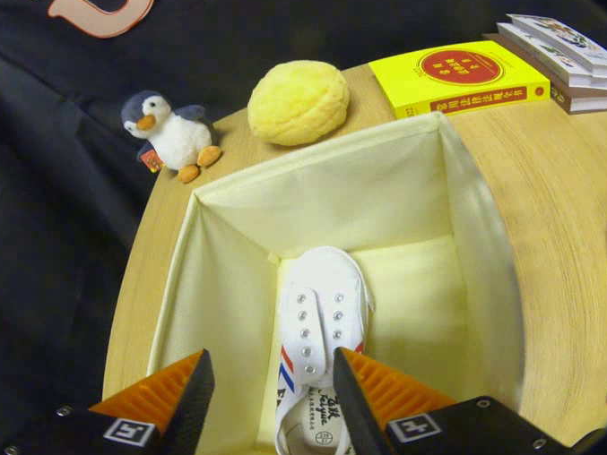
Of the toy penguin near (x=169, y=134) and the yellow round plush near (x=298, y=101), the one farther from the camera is the toy penguin.
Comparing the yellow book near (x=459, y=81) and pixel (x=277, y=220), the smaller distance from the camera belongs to pixel (x=277, y=220).
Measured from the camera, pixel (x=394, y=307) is twenty-five centimetres away.
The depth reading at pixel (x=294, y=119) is thirty-eight centimetres.
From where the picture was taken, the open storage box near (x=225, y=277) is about twenty-three centimetres away.
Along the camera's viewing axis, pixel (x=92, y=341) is sixty-six centimetres out.
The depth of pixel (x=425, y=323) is twenty-three centimetres.
